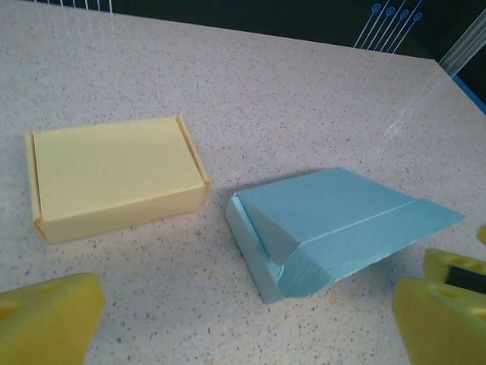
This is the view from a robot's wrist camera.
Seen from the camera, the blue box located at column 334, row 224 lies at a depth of two hundred forty millimetres.
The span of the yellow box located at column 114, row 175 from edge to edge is one hundred fifty-one millimetres.
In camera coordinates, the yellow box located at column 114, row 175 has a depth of two hundred seventy-three millimetres.
